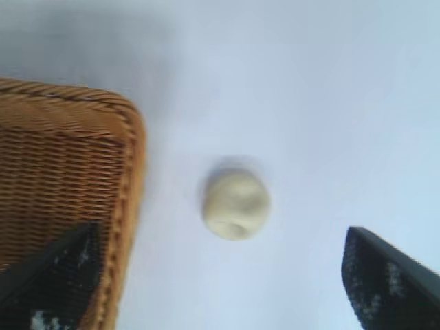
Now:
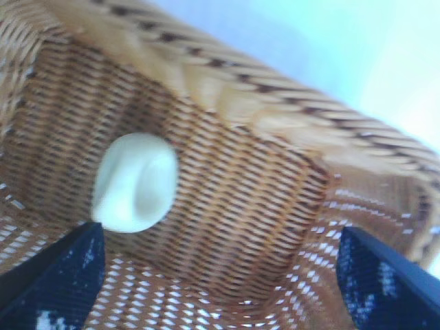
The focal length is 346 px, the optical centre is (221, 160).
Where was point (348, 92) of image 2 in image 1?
[130, 87]
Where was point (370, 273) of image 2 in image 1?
on the gripper
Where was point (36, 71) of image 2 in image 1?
out of view
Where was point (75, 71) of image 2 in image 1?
out of view
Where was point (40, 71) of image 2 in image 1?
out of view
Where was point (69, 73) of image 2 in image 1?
out of view
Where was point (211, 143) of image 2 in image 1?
[43, 152]
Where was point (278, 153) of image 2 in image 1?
[91, 143]
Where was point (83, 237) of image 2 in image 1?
on the gripper
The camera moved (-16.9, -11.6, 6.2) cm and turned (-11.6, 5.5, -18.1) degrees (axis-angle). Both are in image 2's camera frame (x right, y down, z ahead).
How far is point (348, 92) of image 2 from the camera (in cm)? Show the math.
Match in image 1: (130, 87)
Lens distortion: small
With the camera's turn undone = (130, 87) rotated by (11.6, -5.5, 18.1) degrees = (128, -27)
Disparity in x = 128 - 348 = -220 px
Pixels from centre = 128 - 221 = -93 px
Depth = (focal length * move right - pixels from centre * move ahead) / disparity = (346 * (-16.9) - (-93) * 6.2) / (-220) = (-5847.4 - (-576.6)) / (-220) = -5270.8 / (-220) = 24.0 cm
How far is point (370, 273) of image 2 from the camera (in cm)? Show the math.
Match in image 1: it moves with the camera, so can't triangulate
Depth by eye ≈ 9.9 cm
